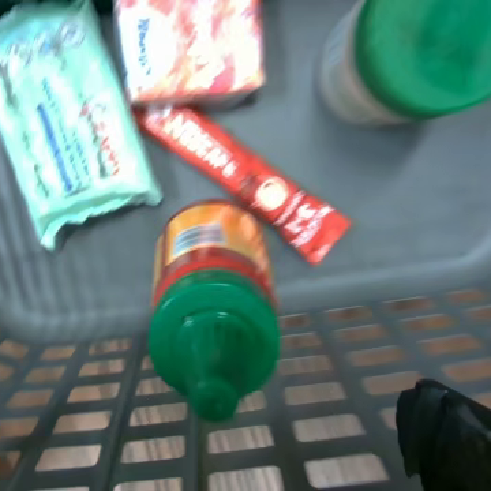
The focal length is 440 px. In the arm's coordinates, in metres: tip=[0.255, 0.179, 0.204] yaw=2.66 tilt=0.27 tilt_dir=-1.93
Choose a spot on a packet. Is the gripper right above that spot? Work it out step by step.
Packet: pixel (38, 60)
Going straight down, the gripper lands at: (195, 382)
Gap right in the picture ≈ -0.090 m
Gap up in the picture ≈ 0.104 m
Picture right, in the arm's axes = (cos(yaw), sin(yaw)) = (cos(2.66), sin(2.66)) = (-0.886, 0.463)
Picture up, in the arm's axes = (-sin(yaw), cos(yaw)) = (-0.463, -0.886)
Move = gap right × picture right + gap up × picture up = -0.090 × (-0.886, 0.463) + 0.104 × (-0.463, -0.886) = (0.032, -0.134) m
New position = tip + move = (0.255, 0.179) + (0.032, -0.134) = (0.287, 0.045) m
Length of the move = √(0.032² + (-0.134)²) = 0.138 m
Lined up (within 0.02 m)? 0.138 ≥ 0.02, so no
